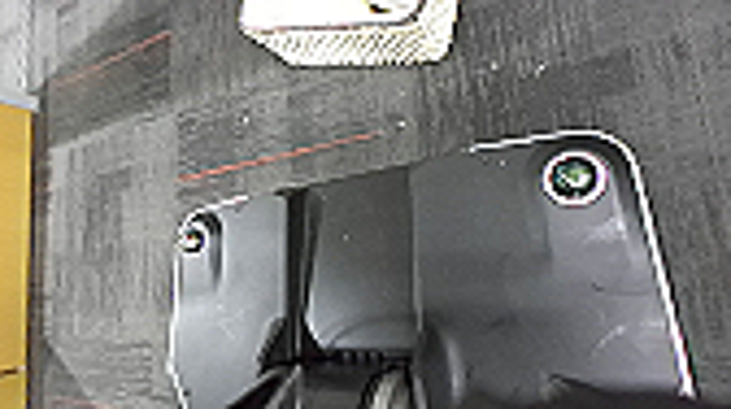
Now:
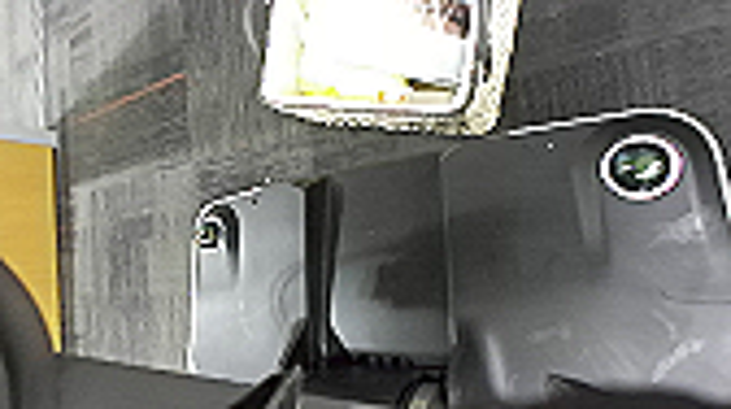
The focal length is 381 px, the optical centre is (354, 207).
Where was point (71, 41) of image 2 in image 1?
[58, 10]
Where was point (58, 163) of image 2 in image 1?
[37, 127]
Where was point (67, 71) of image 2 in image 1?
[52, 39]
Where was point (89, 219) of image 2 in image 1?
[65, 179]
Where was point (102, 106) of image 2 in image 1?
[85, 68]
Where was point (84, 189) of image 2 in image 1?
[62, 149]
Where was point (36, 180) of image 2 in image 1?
[13, 141]
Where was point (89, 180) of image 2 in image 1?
[67, 140]
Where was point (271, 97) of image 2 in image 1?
[251, 25]
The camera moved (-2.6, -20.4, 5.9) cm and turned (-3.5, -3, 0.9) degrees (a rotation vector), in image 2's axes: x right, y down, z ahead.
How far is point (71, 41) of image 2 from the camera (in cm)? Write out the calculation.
Match in image 1: (58, 10)
Lens distortion: small
Without the rotation = (58, 10) rotated by (3.5, 3, -0.9) degrees = (77, -7)
Disparity in y = -7 - 41 = -48 px
Pixels from centre = -7 - 207 = -214 px
Depth = (focal length · move down - pixels from centre · move ahead) / disparity = (381 · (-20.4) - (-214) · 5.9) / (-48) = (-7772.4 - (-1262.6)) / (-48) = -6509.8 / (-48) = 135.6 cm
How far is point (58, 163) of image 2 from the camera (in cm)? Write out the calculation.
Match in image 1: (37, 127)
Lens distortion: small
Without the rotation = (37, 127) rotated by (3.5, 3, -0.9) degrees = (64, 111)
Disparity in y = 111 - 163 = -52 px
Pixels from centre = 111 - 207 = -96 px
Depth = (focal length · move down - pixels from centre · move ahead) / disparity = (381 · (-20.4) - (-96) · 5.9) / (-52) = (-7772.4 - (-566.4)) / (-52) = -7206 / (-52) = 138.6 cm
